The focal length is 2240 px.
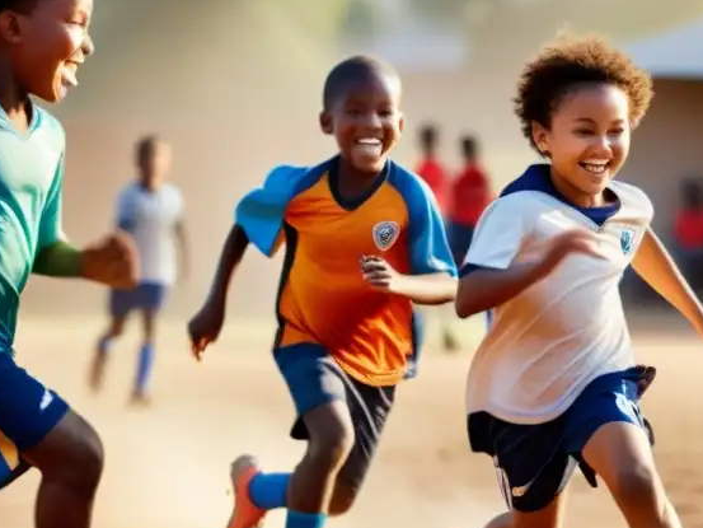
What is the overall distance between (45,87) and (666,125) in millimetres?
22500

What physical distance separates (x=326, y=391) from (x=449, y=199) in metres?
13.6

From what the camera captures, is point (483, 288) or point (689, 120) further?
point (689, 120)

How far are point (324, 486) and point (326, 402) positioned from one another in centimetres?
26

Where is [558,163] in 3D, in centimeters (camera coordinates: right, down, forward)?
(54, -26, 587)

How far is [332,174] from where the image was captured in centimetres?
704

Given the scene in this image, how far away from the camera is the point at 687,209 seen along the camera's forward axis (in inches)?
1036

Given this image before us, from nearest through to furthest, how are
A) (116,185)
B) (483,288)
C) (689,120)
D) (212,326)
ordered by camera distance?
(483,288), (212,326), (689,120), (116,185)

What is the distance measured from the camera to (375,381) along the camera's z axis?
23.1 feet

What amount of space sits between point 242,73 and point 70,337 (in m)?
48.0

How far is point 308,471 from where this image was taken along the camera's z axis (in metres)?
6.88

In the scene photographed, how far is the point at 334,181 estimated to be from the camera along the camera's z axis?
23.1 feet

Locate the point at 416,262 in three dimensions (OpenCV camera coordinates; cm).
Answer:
(20, 0, 690)

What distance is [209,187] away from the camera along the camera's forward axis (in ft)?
117

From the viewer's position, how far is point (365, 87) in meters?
6.93

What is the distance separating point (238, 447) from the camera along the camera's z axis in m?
11.8

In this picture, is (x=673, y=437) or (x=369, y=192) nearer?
(x=369, y=192)

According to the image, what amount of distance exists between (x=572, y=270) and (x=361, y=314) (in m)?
1.33

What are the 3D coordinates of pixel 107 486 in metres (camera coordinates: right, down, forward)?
(-1.11, 1.01, 10.13)

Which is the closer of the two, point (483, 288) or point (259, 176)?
point (483, 288)

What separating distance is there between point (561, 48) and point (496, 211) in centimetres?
56

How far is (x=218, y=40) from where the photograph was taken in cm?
7161

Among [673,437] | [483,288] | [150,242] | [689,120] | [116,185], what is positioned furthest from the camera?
[116,185]
